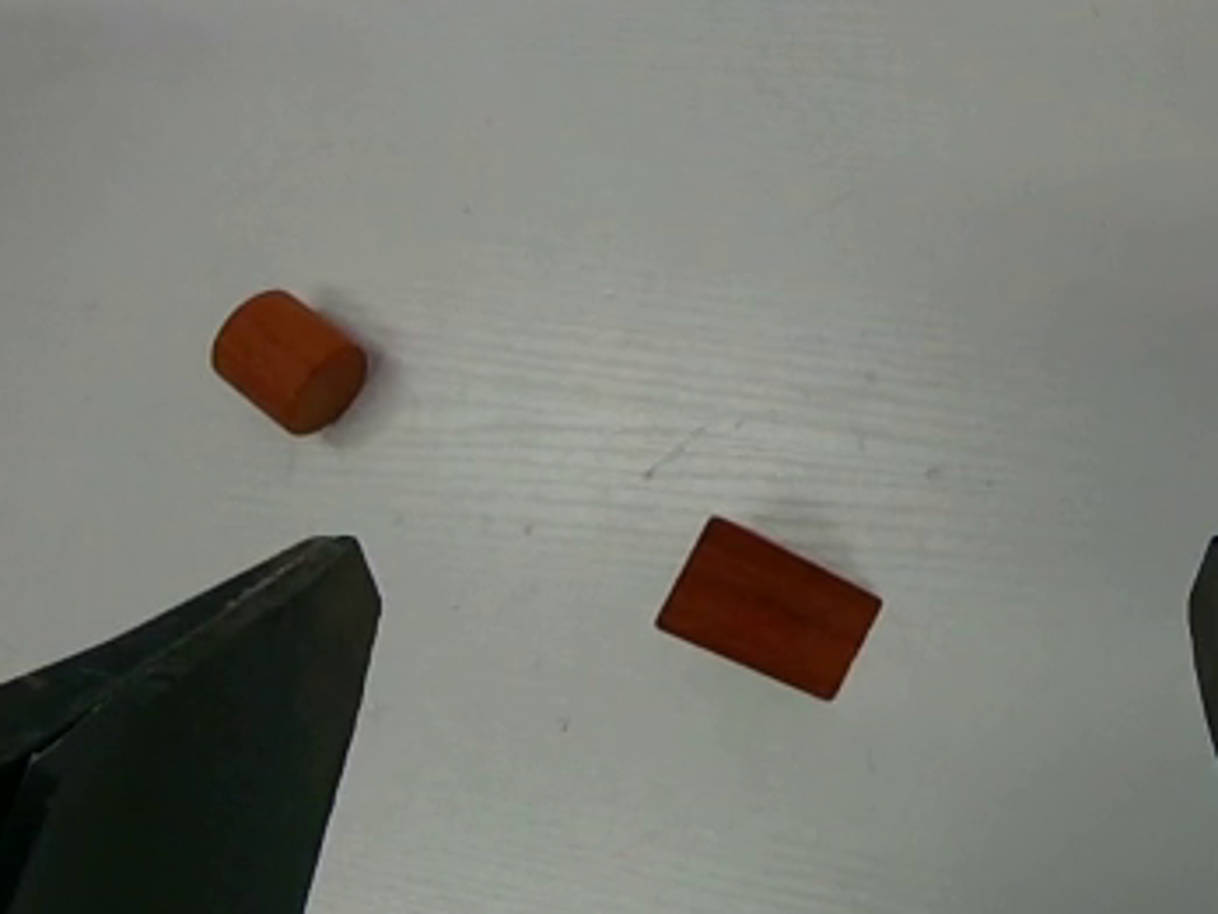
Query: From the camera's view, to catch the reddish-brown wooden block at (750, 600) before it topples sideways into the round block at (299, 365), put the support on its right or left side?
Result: left
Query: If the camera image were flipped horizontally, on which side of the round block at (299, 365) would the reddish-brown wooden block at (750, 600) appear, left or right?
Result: left
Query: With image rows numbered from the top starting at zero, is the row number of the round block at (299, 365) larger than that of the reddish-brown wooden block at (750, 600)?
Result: no
